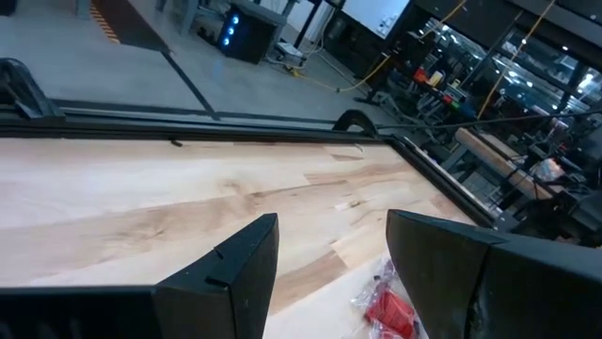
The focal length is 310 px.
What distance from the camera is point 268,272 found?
8.8 cm

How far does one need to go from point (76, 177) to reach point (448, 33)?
382.4 centimetres

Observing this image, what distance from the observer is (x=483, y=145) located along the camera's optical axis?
1749 millimetres

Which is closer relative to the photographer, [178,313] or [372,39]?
[178,313]

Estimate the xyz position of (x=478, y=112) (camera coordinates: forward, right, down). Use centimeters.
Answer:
(325.9, 187.8, -65.2)

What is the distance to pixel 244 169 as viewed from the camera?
393 mm

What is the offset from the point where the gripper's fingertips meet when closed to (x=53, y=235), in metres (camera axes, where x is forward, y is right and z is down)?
(0.105, -0.189, 0.026)

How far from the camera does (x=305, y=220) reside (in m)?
0.377

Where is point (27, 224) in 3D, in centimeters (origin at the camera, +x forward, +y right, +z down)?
(21.2, -19.5, 3.6)

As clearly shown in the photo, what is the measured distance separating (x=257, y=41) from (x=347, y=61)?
1.290 m

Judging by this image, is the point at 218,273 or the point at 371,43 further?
the point at 371,43

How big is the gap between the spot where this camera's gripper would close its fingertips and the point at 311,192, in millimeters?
325

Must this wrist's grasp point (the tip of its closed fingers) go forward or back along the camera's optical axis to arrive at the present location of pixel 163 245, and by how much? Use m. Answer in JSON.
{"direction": "forward", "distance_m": 0.143}

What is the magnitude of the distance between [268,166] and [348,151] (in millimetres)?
244

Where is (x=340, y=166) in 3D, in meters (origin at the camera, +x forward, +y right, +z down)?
(0.550, 0.067, -0.012)

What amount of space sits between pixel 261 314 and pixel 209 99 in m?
2.115

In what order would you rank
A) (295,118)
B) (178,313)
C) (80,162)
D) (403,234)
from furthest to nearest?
(295,118) > (80,162) > (403,234) > (178,313)

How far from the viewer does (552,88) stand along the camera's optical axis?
10.032ft

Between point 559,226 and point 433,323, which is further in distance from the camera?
point 559,226

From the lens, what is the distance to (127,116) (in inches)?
13.15

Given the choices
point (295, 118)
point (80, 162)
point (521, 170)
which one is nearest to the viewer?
point (80, 162)

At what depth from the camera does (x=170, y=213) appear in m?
0.282

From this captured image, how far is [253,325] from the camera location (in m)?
0.073

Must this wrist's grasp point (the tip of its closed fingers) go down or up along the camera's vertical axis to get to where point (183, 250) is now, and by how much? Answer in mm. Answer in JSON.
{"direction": "down", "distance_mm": 47}

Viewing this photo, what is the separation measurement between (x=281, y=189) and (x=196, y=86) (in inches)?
75.66

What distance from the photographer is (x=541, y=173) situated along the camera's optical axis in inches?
62.37

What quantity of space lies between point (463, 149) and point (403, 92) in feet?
6.151
